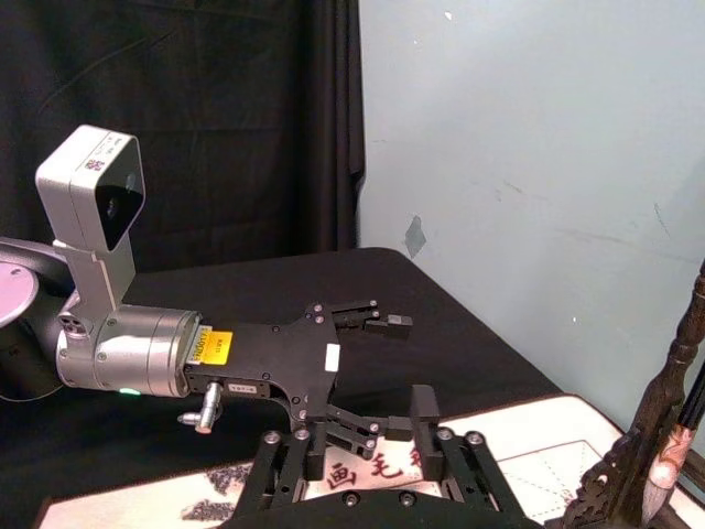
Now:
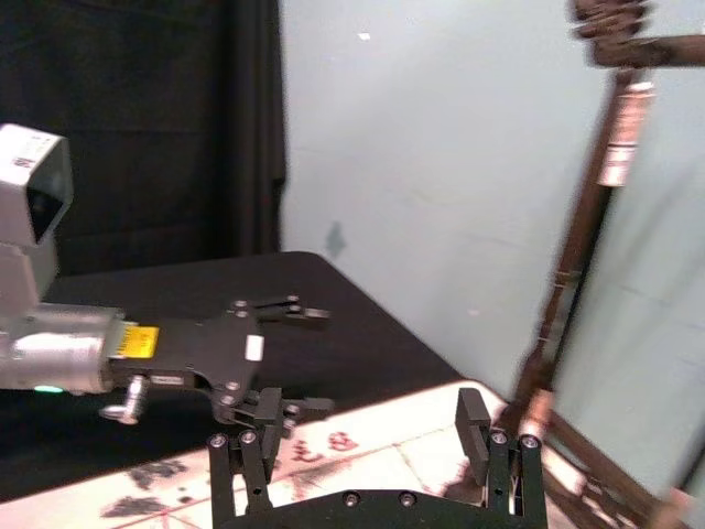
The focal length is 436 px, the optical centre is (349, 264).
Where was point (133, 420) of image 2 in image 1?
[207, 430]
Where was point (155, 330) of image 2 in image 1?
[231, 335]
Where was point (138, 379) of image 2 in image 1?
[213, 387]
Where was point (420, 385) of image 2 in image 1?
[511, 398]
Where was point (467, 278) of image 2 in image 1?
[568, 280]
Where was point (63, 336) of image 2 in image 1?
[141, 340]
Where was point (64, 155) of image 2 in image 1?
[137, 156]
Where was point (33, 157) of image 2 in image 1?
[104, 158]
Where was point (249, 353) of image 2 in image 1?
[327, 363]
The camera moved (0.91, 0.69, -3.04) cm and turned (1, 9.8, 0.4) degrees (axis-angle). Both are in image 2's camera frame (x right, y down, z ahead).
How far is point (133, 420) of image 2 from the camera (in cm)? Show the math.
In image 1: (207, 430)
Lens distortion: small
Without the rotation = (207, 430) rotated by (-1, -9.8, -0.4) degrees = (119, 453)
Disparity in y = 453 − 420 = 33 px
Pixels from centre = 453 − 264 = 189 px
Depth = (focal length × move down − pixels from centre × move ahead) ÷ disparity = (436 × 0.69 − 189 × (-3.04)) ÷ 33 = (300.84 − (-574.56)) ÷ 33 = 875.4 ÷ 33 = 26.5 cm
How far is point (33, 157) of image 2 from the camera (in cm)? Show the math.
In image 1: (104, 158)
Lens distortion: small
Without the rotation = (104, 158) rotated by (-1, -9.8, -0.4) degrees = (-5, 156)
Disparity in x = -5 − 33 = -38 px
Pixels from centre = -5 − 349 = -354 px
Depth = (focal length × move right − pixels from centre × move ahead) ÷ disparity = (436 × 0.91 − (-354) × (-3.04)) ÷ (-38) = (396.76 − 1076.16) ÷ (-38) = -679.4 ÷ (-38) = 17.9 cm
